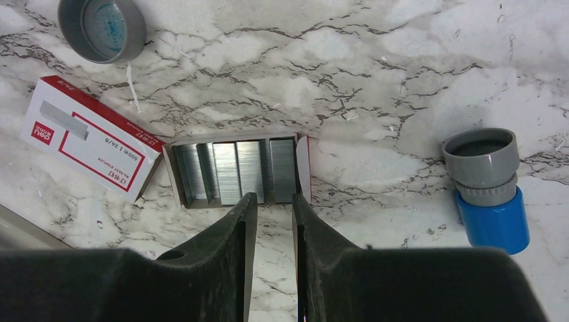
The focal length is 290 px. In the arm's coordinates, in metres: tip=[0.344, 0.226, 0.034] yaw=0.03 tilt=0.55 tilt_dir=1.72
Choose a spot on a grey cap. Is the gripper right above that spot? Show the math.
Grey cap: pixel (480, 154)
Spot straight below the gripper: (278, 188)
Gap right in the image ≈ 0.091 m
Gap up in the image ≈ 0.028 m
Image right, in the arm's axes = (cos(yaw), sin(yaw)) = (cos(0.03), sin(0.03)) = (1.000, 0.030)
Image up, in the arm's axes = (-sin(yaw), cos(yaw)) = (-0.030, 1.000)
Move = gap right * image right + gap up * image up = 0.091 * (1.000, 0.030) + 0.028 * (-0.030, 1.000) = (0.090, 0.031) m
Goal = tip + move = (0.344, 0.226) + (0.090, 0.031) = (0.434, 0.257) m
Length of the move = sqrt(0.090^2 + 0.031^2) = 0.095 m
Lined up (within 0.02 m)? 0.095 >= 0.02, so no
